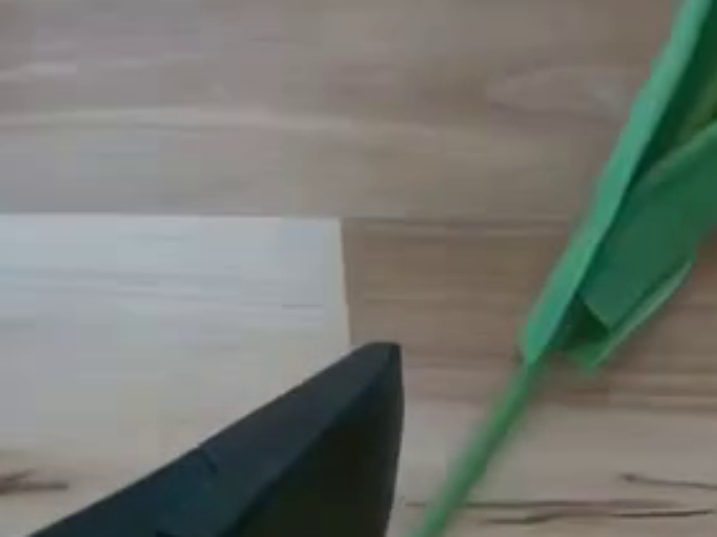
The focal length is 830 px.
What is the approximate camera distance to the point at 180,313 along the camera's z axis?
0.155 meters

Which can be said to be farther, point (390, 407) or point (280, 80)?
point (280, 80)

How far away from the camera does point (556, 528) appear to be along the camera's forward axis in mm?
145

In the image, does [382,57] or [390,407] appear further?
[382,57]

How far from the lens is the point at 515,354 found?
0.451 ft

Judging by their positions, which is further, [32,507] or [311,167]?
[32,507]

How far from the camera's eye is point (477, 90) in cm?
12.6

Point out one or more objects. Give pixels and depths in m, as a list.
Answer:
- stem (475, 464): 0.146 m

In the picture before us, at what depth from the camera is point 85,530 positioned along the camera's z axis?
0.219ft

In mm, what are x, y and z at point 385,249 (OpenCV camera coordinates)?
(5, -3, 139)

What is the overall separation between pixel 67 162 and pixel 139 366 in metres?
0.038

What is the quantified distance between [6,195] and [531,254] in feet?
0.300

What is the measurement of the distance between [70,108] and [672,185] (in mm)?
99

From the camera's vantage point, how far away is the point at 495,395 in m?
0.141

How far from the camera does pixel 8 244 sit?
16.2 cm

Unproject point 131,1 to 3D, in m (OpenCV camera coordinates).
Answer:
(-0.035, -0.042, 0.140)

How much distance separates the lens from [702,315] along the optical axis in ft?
0.410
